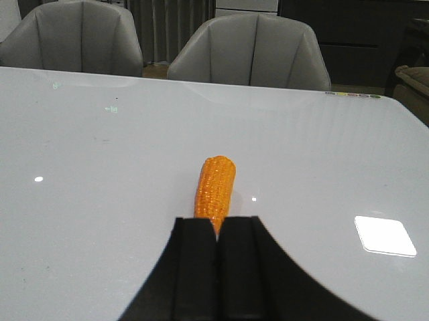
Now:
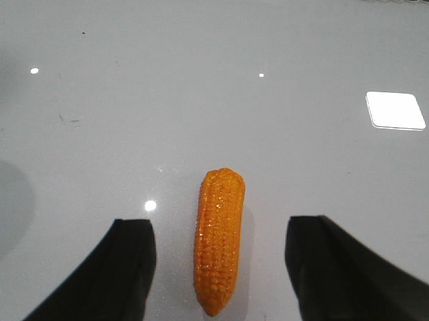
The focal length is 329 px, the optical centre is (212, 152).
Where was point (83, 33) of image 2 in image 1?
[116, 98]
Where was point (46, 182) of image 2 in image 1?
[80, 169]
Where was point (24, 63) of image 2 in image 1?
[69, 110]
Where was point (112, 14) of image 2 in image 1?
[139, 90]
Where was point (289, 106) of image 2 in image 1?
[270, 142]
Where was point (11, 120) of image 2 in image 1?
[56, 137]
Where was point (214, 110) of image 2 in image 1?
[213, 141]
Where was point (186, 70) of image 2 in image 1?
[193, 120]
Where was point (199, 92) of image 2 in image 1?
[202, 131]
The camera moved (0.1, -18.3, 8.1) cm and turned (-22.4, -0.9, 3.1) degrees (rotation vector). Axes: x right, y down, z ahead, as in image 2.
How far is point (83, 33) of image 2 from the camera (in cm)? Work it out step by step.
Match in image 1: (116, 98)
Lens distortion: small
With the camera's turn undone = (116, 98) rotated by (22.4, 0.9, -3.1) degrees = (100, -44)
Parallax in y = -44 − 33 = -77 px
Pixels from centre = -44 − 152 = -196 px
Depth = (focal length × move down − pixels from centre × move ahead) / parallax = (329 × (-18.3) − (-196) × 8.1) / (-77) = (-6020.7 − (-1587.6)) / (-77) = -4433.1 / (-77) = 57.6 cm
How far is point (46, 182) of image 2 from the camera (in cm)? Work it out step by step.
Match in image 1: (80, 169)
Lens distortion: small
With the camera's turn undone = (80, 169) rotated by (22.4, 0.9, -3.1) degrees = (77, 44)
Parallax in y = 44 − 182 = -138 px
Pixels from centre = 44 − 152 = -108 px
Depth = (focal length × move down − pixels from centre × move ahead) / parallax = (329 × (-18.3) − (-108) × 8.1) / (-138) = (-6020.7 − (-874.8)) / (-138) = -5145.9 / (-138) = 37.3 cm
